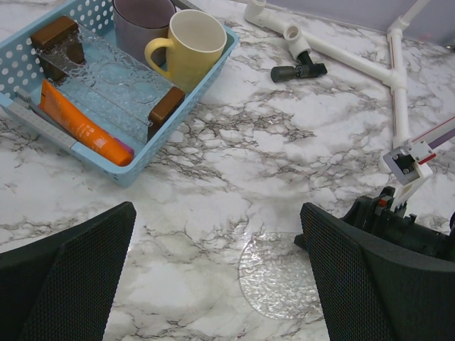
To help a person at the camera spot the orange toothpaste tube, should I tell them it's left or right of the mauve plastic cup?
left

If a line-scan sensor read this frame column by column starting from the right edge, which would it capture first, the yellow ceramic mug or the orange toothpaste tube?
the yellow ceramic mug

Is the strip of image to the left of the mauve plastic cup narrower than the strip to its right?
yes

